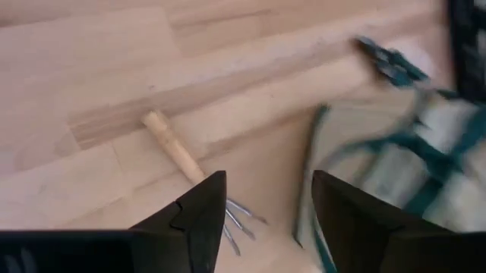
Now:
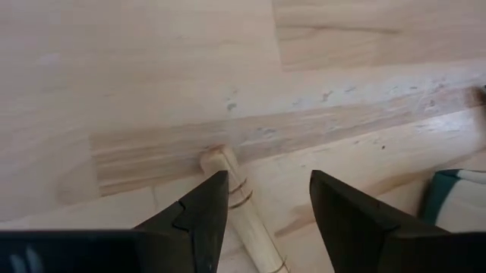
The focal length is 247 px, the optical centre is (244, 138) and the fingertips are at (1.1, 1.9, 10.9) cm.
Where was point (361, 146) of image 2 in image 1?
[254, 97]
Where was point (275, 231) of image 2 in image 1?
[198, 159]
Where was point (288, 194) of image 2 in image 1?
[204, 135]
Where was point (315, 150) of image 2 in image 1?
[219, 105]
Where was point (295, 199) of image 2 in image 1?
[209, 138]
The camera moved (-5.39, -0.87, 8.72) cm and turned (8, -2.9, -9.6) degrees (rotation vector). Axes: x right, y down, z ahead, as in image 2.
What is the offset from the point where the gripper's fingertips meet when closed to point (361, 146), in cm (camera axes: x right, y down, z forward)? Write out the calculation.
In image 1: (254, 97)
Lens distortion: small
With the camera's turn undone = (254, 97) rotated by (-8, 2.9, 9.6) degrees = (270, 135)
Parallax in x = 270 - 361 = -91 px
Pixels from centre = 270 - 244 = 26 px
Depth = (focal length · move right - pixels from centre · move ahead) / parallax = (247 · (-5.39) - 26 · 8.72) / (-91) = (-1331.33 - 226.72) / (-91) = -1558.05 / (-91) = 17.1 cm
Right of the camera = (x - centre x) · depth / focal length = (361 - 244) · 17.1 / 247 = 8.1 cm
Down from the camera = (y - centre y) · depth / focal length = (146 - 138) · 17.1 / 247 = 0.6 cm
From the fingertips = (right, down, depth) - fingertips = (8.1, 0.6, 17.1) - (1.1, 1.9, 10.9) = (7.0, -1.3, 6.2) cm
Would closing now pinch that exact spot? no
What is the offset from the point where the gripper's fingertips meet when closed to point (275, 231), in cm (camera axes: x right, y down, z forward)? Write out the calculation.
In image 1: (198, 159)
Lens distortion: small
With the camera's turn undone = (198, 159) rotated by (-8, 2.9, 9.6) degrees = (204, 187)
Parallax in x = 204 - 275 = -71 px
Pixels from centre = 204 - 244 = -40 px
Depth = (focal length · move right - pixels from centre · move ahead) / parallax = (247 · (-5.39) - (-40) · 8.72) / (-71) = (-1331.33 - (-348.8)) / (-71) = -982.53 / (-71) = 13.8 cm
Right of the camera = (x - centre x) · depth / focal length = (275 - 244) · 13.8 / 247 = 1.7 cm
Down from the camera = (y - centre y) · depth / focal length = (231 - 138) · 13.8 / 247 = 5.2 cm
From the fingertips = (right, down, depth) - fingertips = (1.7, 5.2, 13.8) - (1.1, 1.9, 10.9) = (0.6, 3.3, 2.9) cm
Would closing now pinch that exact spot? no
